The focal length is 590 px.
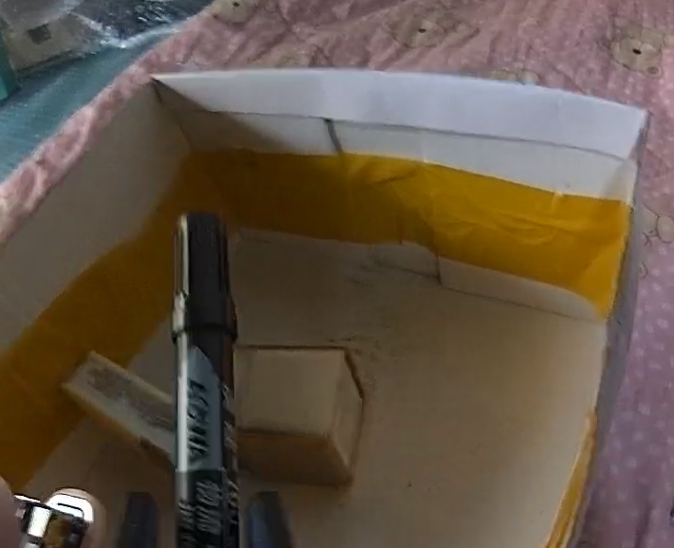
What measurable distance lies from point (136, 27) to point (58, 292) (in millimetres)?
496

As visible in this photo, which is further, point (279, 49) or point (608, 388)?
point (279, 49)

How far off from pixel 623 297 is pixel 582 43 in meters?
0.329

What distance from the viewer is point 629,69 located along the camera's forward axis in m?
0.371

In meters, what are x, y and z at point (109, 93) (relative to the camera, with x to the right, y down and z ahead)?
(-0.183, -0.158, 0.452)

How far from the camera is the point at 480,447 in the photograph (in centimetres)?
24.0

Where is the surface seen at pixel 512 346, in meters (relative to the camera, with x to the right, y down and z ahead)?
(0.084, 0.031, 0.268)

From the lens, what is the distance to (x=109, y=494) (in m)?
0.261

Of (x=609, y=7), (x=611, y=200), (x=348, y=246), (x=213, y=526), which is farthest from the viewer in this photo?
(x=609, y=7)

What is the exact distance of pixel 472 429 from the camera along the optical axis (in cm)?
24.6

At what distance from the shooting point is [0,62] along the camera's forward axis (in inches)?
25.77

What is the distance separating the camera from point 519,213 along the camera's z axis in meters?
0.235

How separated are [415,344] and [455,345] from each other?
2.0 cm

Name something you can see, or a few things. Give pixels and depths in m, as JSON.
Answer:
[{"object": "black marker", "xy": [203, 452], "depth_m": 0.107}]

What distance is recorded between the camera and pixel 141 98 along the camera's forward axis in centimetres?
26.4

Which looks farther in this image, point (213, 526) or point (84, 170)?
point (84, 170)

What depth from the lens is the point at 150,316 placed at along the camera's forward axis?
0.972ft

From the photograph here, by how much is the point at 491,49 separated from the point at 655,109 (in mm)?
128
